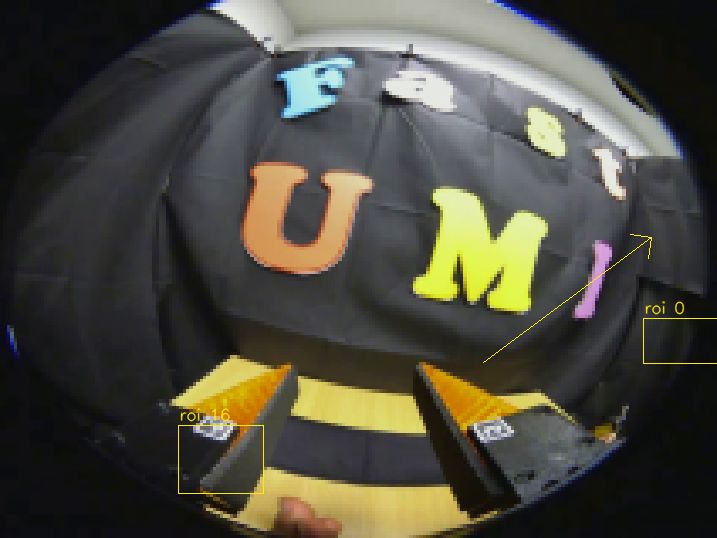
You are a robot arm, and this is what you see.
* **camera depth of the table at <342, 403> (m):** 0.645
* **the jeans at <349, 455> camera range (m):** 0.402
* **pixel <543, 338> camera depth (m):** 0.637
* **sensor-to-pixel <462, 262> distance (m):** 0.612
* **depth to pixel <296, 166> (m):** 0.634
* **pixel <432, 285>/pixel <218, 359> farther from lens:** pixel <218, 359>
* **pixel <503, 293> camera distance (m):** 0.622
